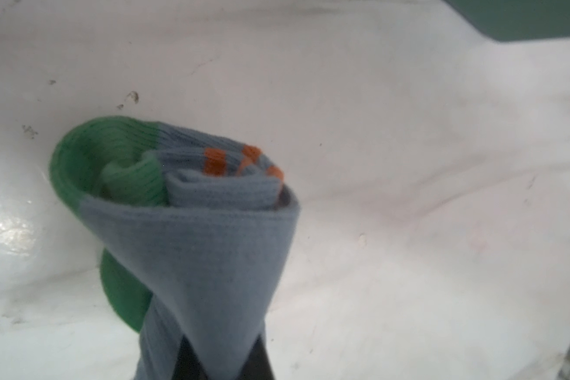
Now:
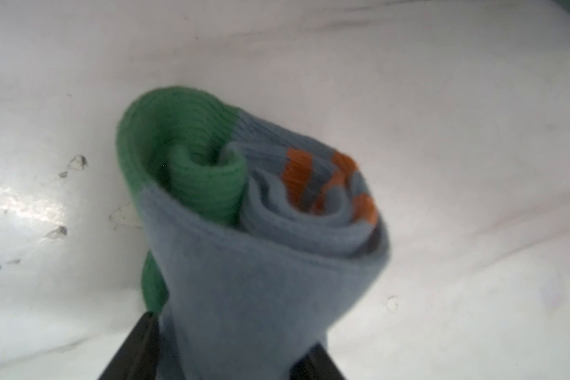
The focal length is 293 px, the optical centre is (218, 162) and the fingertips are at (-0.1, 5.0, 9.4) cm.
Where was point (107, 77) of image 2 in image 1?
[157, 32]
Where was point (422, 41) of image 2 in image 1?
[372, 29]
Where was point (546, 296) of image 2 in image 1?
[472, 241]
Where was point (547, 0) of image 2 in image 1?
[451, 8]
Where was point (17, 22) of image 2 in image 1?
out of view
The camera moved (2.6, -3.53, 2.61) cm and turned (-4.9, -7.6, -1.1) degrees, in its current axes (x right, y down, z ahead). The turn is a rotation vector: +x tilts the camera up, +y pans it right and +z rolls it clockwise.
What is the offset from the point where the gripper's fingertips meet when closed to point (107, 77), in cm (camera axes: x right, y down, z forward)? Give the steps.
Same point in image 1: (157, 32)
Lens distortion: small
Corrected for the turn = (157, 32) rotated by (4.9, 7.6, 1.1) degrees = (198, 3)
Disparity in x = 198 − 107 = 91 px
Pixels from centre = 198 − 218 = -20 px
Depth = (focal length × move right − pixels from centre × move ahead) ÷ disparity = (293 × 2.6 − (-20) × 2.61) ÷ 91 = (761.8 − (-52.2)) ÷ 91 = 814 ÷ 91 = 8.9 cm
Right of the camera ≈ -3.4 cm
Down from the camera ≈ -2.4 cm
From the fingertips = (right, down, depth) − fingertips = (-3.4, -2.4, 8.9) − (-0.1, 5.0, 9.4) = (-3.3, -7.4, -0.5) cm
Would closing now pinch that exact spot? no
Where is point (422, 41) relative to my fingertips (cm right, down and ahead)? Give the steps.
Same point in image 1: (372, 29)
Lens distortion: small
Corrected for the turn = (372, 29) rotated by (4.9, 7.6, 1.1) degrees = (438, -12)
Disparity in y = -12 − 41 = -53 px
Pixels from centre = -12 − 162 = -174 px
Depth = (focal length × move down − pixels from centre × move ahead) ÷ disparity = (293 × (-3.53) − (-174) × 2.61) ÷ (-53) = (-1034.29 − (-454.14)) ÷ (-53) = -580.15 ÷ (-53) = 10.9 cm
Right of the camera ≈ 7.6 cm
Down from the camera ≈ -4.2 cm
From the fingertips = (right, down, depth) − fingertips = (7.6, -4.2, 10.9) − (-0.1, 5.0, 9.4) = (7.7, -9.2, 1.5) cm
Would closing now pinch that exact spot? no
